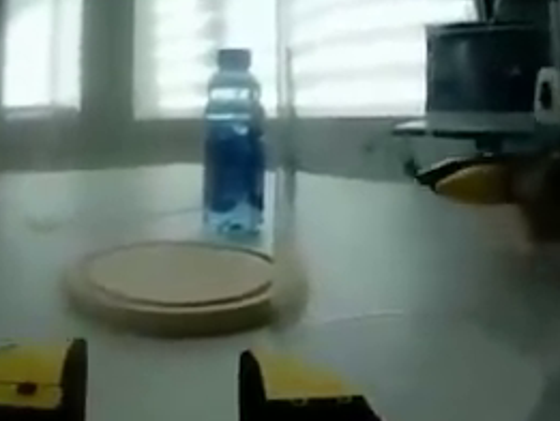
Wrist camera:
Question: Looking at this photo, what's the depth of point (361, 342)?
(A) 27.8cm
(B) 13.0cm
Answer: (A) 27.8cm

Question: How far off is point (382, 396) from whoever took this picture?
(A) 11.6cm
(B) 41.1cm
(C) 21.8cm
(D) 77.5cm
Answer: (C) 21.8cm

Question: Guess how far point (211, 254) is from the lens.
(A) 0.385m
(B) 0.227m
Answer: (A) 0.385m

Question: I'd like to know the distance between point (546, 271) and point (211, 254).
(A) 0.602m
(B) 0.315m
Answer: (B) 0.315m

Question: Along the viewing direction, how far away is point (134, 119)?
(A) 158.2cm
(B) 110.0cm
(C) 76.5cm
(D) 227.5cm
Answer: (D) 227.5cm

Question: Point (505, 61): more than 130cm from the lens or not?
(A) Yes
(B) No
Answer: (B) No

